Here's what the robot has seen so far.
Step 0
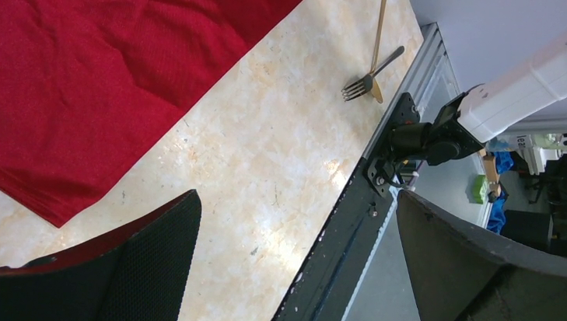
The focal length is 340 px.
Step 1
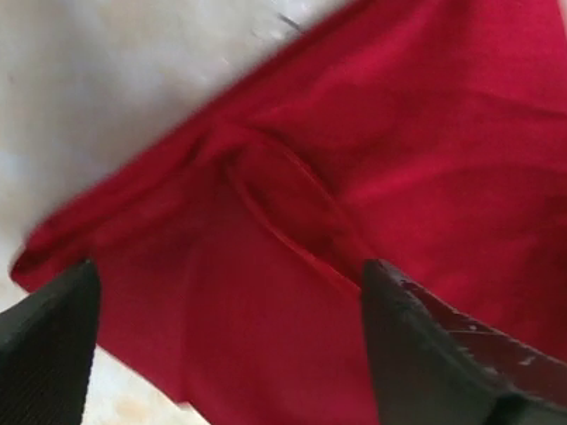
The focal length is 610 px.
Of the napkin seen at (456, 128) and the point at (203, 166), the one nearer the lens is the point at (203, 166).
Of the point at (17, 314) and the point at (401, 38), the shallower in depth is the point at (17, 314).
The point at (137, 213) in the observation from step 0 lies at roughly 11.6 inches from the camera.
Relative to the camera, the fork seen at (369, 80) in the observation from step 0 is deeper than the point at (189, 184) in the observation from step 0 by 7.0 inches.
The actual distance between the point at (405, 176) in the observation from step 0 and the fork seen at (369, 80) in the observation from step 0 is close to 8.0 inches.
